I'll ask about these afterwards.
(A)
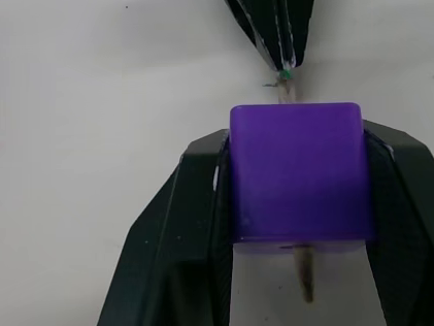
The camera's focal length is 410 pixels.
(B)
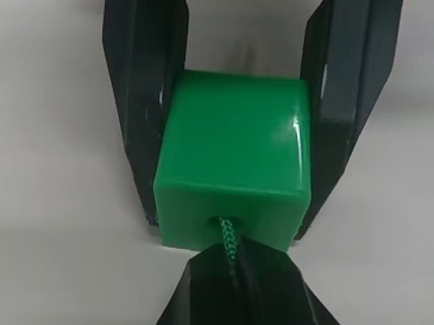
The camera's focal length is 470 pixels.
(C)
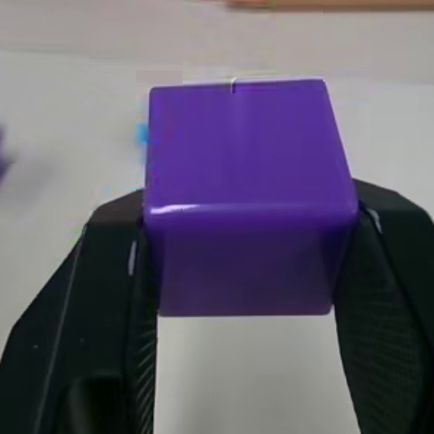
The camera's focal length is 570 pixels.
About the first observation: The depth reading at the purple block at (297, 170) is 79 mm.
